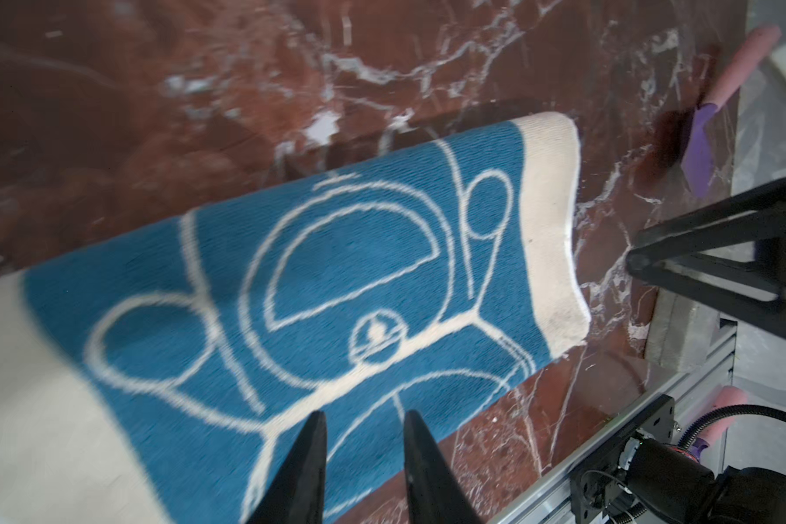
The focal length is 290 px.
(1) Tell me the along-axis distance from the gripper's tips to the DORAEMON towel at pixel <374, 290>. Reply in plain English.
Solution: The forward offset of the DORAEMON towel at pixel <374, 290> from the gripper's fingertips along the tool axis is 0.084m.
